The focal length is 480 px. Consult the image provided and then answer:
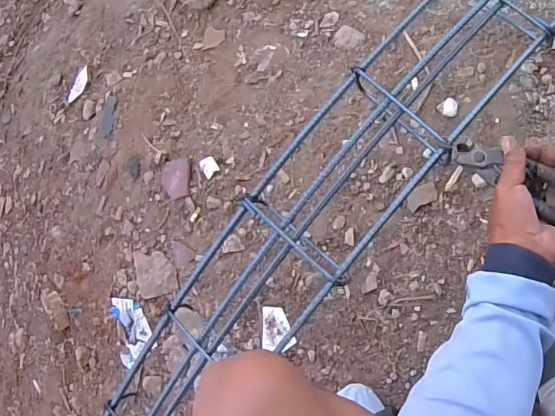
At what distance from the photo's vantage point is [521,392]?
305 millimetres

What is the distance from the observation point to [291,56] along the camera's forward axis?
29.88 inches

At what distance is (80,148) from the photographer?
887 millimetres

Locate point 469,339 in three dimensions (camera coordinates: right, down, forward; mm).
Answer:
(143, 102, 336)

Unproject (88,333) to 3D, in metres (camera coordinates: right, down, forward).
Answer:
(-0.370, 0.217, 0.828)

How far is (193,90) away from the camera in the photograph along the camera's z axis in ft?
2.652

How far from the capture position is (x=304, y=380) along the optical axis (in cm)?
32.9

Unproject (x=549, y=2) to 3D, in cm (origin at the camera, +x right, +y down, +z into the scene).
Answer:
(39.7, -33.4, 61.2)

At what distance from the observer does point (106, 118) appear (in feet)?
2.851

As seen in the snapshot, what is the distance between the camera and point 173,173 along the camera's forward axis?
2.559 feet

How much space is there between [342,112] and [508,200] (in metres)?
0.366

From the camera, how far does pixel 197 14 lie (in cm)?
84.5

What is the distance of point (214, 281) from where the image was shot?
0.743m
